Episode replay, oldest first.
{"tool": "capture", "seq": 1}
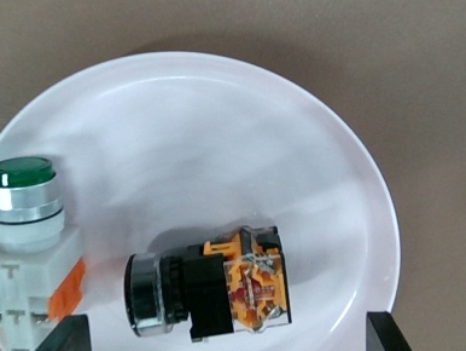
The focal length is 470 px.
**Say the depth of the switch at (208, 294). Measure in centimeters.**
19.8 centimetres

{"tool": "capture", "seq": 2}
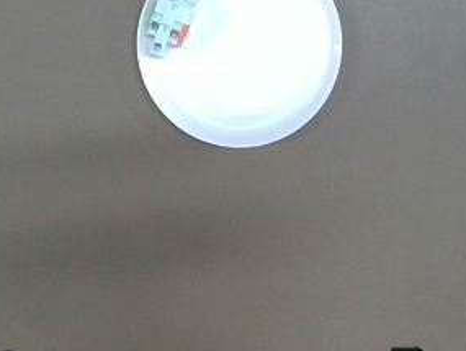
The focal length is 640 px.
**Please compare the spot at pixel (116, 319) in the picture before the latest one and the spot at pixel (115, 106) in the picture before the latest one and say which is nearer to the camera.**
the spot at pixel (115, 106) in the picture before the latest one

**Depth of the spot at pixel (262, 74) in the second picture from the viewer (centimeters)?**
58.2 centimetres

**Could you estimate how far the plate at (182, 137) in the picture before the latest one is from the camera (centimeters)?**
20.5 centimetres

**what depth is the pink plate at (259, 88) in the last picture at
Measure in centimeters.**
58.4 centimetres

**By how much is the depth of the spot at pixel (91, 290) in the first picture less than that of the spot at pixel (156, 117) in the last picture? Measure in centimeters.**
36.5 centimetres

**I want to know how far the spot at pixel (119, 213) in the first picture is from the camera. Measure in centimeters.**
21.9 centimetres

